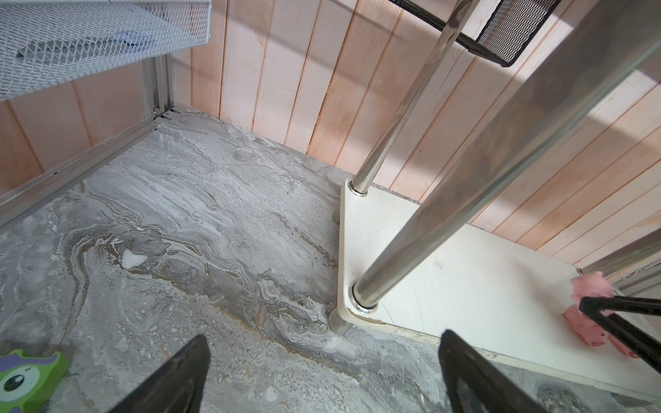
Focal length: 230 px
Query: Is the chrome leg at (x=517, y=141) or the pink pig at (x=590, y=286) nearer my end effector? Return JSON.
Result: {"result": "chrome leg"}
